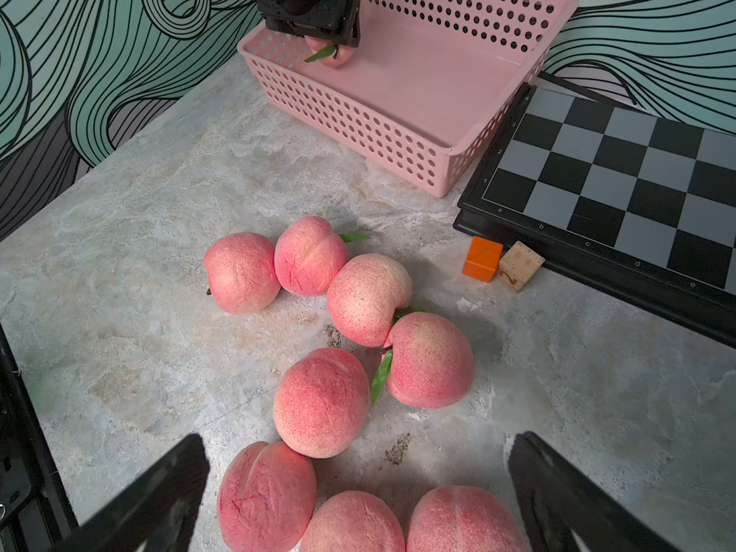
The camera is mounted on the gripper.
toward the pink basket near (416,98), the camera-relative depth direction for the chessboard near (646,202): farther
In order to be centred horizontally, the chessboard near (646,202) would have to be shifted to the left.
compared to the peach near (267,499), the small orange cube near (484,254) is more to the right in this shot.
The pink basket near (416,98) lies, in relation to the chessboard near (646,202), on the left side of it in the image.
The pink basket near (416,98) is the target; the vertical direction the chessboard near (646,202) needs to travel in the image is up.
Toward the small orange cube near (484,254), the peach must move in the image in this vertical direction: up.
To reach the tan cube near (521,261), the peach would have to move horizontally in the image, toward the right.
